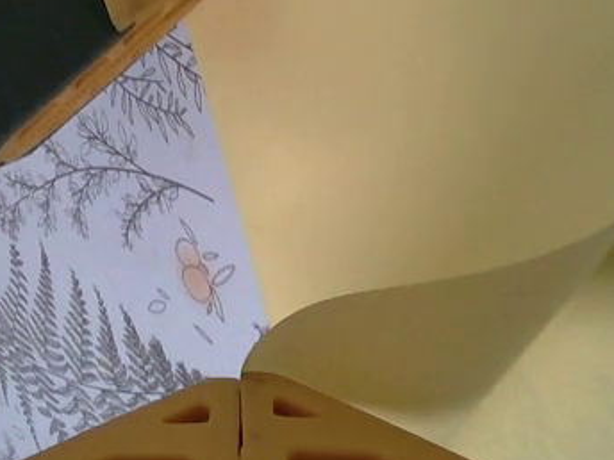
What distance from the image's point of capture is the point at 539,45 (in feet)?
0.320

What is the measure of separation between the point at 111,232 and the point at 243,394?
0.380ft

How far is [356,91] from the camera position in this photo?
0.395ft

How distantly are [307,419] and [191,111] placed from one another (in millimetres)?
88

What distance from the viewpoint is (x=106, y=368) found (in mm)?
221

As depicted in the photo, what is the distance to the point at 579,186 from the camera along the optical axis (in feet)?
0.334

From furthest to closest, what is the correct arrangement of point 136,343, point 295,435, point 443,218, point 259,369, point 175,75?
point 136,343 → point 175,75 → point 443,218 → point 259,369 → point 295,435

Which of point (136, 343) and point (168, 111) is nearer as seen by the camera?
point (168, 111)

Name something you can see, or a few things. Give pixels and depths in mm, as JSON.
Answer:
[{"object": "sheet", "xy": [504, 50], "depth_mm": 101}]

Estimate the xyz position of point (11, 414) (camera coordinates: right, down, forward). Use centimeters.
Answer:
(-12.6, 7.9, 29.8)

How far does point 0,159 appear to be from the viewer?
4.09 inches

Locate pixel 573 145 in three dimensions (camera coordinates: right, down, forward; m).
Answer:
(0.037, -0.012, 0.100)

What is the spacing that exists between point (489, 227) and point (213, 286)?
0.075 meters

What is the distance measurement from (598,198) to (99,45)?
0.072 m

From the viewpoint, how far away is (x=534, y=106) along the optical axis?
0.333 feet

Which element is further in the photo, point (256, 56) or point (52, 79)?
point (256, 56)

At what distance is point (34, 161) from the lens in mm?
207

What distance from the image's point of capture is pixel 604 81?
9.4 cm
